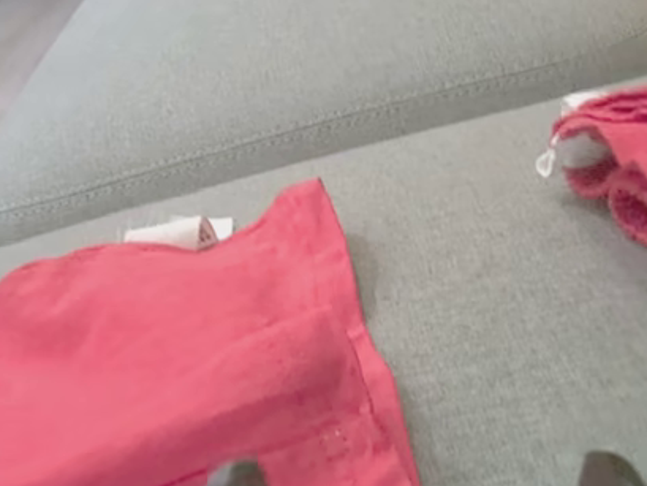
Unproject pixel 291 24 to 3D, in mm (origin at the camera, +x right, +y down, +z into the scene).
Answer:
(-21, -159, 635)

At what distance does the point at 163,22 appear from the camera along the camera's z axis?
72.7 cm

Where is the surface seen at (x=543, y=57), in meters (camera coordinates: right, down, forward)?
(0.146, -0.120, 0.537)

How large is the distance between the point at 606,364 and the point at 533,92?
361mm

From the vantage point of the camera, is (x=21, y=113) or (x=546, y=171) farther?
(x=21, y=113)

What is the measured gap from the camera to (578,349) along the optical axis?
209mm

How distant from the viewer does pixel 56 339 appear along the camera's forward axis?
263 millimetres

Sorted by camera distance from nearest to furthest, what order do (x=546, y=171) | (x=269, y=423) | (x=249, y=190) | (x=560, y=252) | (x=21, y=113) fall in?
(x=269, y=423), (x=560, y=252), (x=546, y=171), (x=249, y=190), (x=21, y=113)

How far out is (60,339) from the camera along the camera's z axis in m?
0.26

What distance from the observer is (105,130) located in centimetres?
58.8

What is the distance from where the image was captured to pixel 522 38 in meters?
0.55

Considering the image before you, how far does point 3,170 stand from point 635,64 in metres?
0.44

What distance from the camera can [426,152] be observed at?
359 millimetres

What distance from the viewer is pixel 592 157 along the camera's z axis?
0.872 ft

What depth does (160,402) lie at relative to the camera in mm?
191

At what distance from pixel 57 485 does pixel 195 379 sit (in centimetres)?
4.1

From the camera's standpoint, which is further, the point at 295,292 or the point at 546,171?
the point at 546,171

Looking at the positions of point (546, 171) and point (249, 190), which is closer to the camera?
point (546, 171)

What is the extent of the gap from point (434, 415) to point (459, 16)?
0.43 metres

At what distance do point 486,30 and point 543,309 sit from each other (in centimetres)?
37.3

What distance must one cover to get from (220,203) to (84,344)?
124 mm

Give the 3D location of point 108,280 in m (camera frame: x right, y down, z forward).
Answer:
(-0.071, 0.013, 0.270)

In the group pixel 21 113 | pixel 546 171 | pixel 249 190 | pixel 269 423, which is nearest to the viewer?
pixel 269 423
